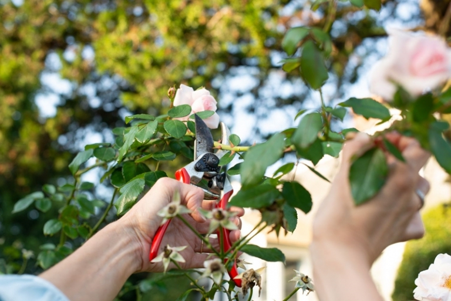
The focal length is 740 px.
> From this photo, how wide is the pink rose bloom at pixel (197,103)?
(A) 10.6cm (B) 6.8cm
B
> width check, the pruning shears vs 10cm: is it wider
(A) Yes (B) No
B
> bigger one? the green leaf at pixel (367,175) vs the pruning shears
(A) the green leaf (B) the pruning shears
B
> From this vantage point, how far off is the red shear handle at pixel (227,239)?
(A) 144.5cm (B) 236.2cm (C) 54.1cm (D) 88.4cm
D
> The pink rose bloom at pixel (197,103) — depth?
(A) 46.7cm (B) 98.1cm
B
